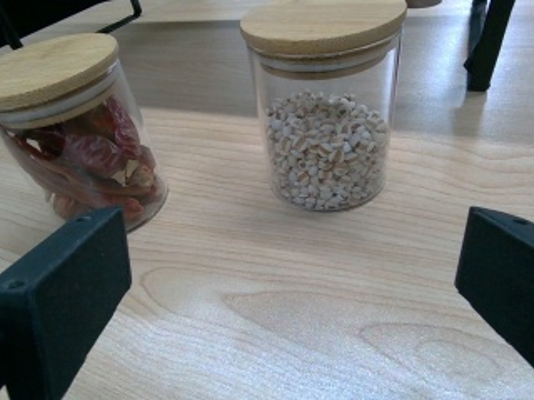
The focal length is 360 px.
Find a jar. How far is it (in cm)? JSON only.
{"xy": [50, 92], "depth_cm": 14.5}
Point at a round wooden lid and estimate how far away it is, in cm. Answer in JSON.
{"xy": [55, 65], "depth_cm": 15.9}
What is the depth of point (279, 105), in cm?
16.1
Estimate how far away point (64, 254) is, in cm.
6.9
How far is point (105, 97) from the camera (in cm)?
16.4
